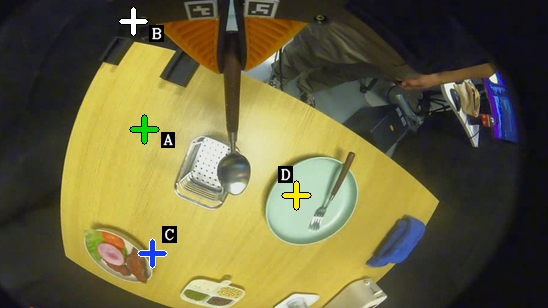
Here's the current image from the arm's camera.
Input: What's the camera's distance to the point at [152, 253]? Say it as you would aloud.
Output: Thirteen inches.
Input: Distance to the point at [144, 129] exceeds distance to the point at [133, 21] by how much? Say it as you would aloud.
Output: Ten inches.
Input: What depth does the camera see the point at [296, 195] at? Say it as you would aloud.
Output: Fifteen inches.
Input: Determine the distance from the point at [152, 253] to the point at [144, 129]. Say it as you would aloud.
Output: Thirteen inches.
